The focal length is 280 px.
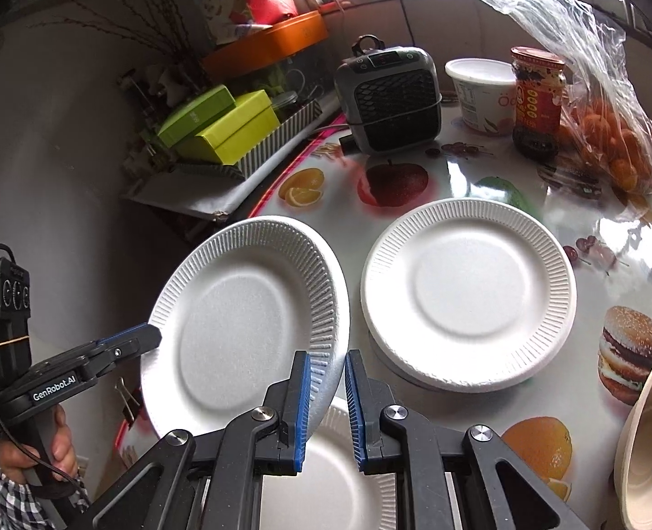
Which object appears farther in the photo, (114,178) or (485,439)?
(114,178)

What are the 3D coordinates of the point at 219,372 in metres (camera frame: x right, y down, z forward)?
(-0.067, 0.066, 0.156)

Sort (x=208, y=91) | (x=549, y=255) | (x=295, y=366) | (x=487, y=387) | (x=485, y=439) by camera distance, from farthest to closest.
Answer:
(x=208, y=91)
(x=549, y=255)
(x=487, y=387)
(x=295, y=366)
(x=485, y=439)

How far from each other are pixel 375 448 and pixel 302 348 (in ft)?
0.260

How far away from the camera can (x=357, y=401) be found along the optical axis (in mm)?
85

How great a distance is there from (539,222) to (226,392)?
299 mm

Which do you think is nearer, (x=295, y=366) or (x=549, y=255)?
(x=295, y=366)

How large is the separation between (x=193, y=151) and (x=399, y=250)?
0.471 meters

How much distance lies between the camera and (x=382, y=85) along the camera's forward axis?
25.0 centimetres

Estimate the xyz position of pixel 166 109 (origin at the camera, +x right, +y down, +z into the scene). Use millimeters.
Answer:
(-521, -530, 711)

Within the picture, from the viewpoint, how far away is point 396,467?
61 mm

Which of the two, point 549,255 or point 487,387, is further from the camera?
point 549,255

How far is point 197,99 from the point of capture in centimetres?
44.6

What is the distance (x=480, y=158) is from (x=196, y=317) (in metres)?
0.343

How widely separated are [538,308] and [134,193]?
1.052m

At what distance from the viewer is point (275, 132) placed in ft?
1.486

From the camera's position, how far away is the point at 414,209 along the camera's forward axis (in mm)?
254

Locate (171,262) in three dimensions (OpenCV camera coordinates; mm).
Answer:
(-641, -20, 1037)

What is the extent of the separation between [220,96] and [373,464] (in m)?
0.526

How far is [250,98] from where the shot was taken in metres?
0.429

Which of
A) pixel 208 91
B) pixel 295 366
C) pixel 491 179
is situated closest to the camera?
pixel 295 366

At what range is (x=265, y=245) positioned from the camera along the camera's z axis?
0.180 m

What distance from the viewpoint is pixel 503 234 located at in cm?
20.9
